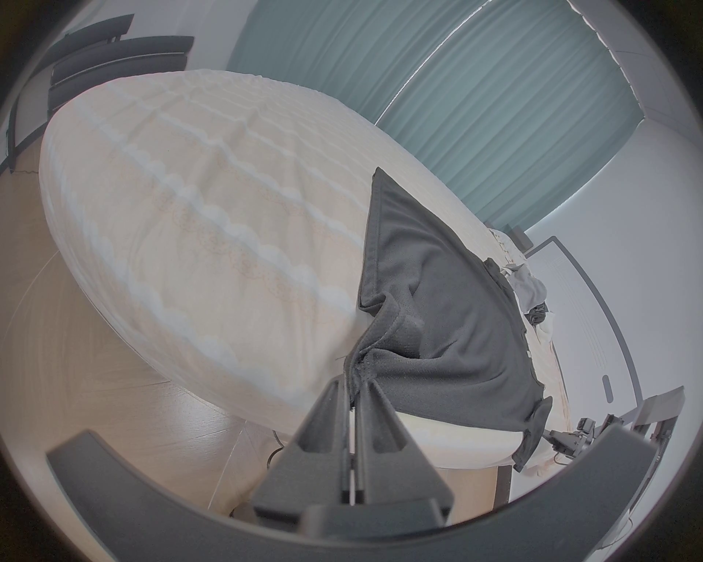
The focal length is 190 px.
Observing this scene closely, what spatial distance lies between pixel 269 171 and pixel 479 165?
5.871 feet

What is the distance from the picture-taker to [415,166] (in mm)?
759

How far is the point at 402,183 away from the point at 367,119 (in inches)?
52.17

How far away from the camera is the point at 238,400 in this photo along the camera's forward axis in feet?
0.351

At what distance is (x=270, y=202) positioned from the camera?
15.7 cm

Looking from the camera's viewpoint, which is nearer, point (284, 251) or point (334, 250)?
point (284, 251)

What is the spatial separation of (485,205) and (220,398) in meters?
2.067

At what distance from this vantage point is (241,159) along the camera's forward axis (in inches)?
6.42

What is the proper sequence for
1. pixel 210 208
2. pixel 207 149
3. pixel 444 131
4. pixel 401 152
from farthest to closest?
pixel 444 131
pixel 401 152
pixel 207 149
pixel 210 208

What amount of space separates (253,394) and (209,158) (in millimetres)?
208

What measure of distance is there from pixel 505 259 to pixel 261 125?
54.40 inches

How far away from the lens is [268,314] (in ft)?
0.370

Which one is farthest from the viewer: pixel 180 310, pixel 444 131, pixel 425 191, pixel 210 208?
pixel 444 131

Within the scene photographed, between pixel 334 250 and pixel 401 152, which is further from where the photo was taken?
pixel 401 152

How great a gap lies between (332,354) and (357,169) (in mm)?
311

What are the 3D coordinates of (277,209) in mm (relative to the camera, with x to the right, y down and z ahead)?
(-65, -64, 158)

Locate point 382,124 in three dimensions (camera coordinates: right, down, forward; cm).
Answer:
(24.8, -124.5, 123.8)

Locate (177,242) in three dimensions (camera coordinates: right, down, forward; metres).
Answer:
(-0.113, -0.025, 0.096)

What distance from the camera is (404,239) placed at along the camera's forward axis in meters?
0.237

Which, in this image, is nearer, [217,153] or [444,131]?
[217,153]

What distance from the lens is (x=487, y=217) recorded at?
1540mm

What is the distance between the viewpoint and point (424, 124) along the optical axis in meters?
1.158

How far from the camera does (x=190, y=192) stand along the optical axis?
0.113 meters
